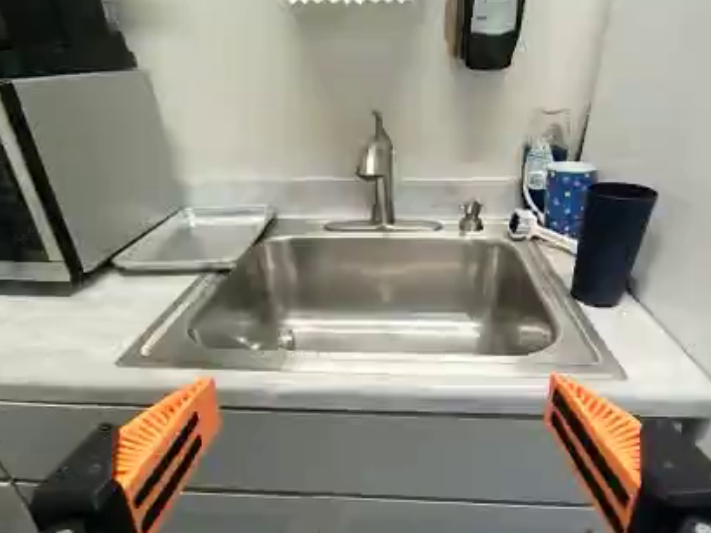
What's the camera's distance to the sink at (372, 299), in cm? Close to 94.0 cm.
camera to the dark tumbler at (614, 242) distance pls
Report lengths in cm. About 55.7 cm from the camera.
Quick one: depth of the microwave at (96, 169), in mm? The depth is 738 mm.
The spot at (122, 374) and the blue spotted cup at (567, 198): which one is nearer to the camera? The spot at (122, 374) sits closer.
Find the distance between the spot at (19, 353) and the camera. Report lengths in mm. Roughly 575 mm.
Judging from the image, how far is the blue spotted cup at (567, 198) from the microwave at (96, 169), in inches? They're about 33.7 in apart.
